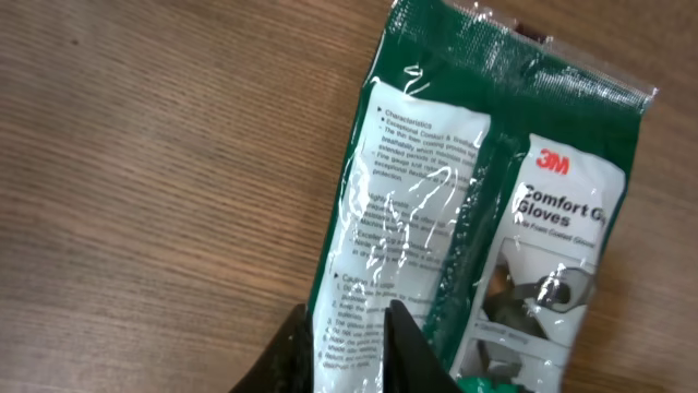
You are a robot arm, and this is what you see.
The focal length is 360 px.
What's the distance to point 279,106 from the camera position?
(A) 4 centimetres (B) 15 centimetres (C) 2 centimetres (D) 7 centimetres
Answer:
B
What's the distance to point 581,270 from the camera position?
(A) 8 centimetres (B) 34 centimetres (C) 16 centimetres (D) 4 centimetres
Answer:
C
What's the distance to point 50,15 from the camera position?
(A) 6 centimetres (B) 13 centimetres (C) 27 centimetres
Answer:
B
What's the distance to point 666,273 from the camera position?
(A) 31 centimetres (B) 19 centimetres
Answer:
B
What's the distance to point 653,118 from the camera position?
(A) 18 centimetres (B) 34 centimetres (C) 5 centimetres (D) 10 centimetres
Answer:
A
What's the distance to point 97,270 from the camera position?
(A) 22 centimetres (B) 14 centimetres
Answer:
B
